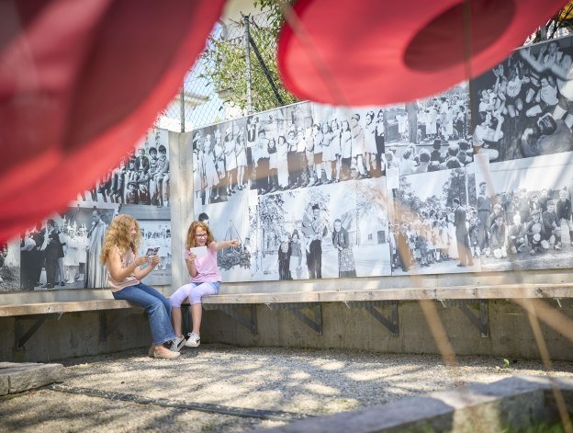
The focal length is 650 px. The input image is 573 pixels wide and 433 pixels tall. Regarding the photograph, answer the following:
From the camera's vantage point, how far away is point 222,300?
6693 mm

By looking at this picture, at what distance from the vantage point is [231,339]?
7563 millimetres

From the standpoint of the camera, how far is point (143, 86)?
1.65m

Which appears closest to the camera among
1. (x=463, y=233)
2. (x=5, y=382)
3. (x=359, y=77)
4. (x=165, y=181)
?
(x=359, y=77)

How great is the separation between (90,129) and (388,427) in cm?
115

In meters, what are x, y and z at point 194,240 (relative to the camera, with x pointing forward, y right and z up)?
(7.14, -1.01, -0.26)

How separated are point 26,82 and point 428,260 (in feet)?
16.5

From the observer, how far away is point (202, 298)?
22.6 feet

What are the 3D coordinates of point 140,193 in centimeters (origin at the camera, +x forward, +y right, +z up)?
(778, -175, 27)

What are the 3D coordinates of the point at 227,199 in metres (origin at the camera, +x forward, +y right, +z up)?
(7.69, -0.70, 0.19)

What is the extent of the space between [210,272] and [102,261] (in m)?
1.18

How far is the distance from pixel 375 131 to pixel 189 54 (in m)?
4.89

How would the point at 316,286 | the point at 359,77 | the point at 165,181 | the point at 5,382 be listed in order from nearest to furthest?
the point at 359,77, the point at 5,382, the point at 316,286, the point at 165,181

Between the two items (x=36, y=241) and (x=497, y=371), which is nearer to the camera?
(x=497, y=371)

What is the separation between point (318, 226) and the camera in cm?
683

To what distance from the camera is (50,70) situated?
1.37 meters

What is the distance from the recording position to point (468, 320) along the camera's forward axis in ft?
19.2

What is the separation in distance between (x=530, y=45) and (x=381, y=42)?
389 cm

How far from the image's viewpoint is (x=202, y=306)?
6960 mm

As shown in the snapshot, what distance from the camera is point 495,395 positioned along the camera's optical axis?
7.29 ft

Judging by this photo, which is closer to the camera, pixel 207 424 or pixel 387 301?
pixel 207 424

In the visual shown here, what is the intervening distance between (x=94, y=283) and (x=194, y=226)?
1.25 metres

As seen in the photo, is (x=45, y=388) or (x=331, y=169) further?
(x=331, y=169)
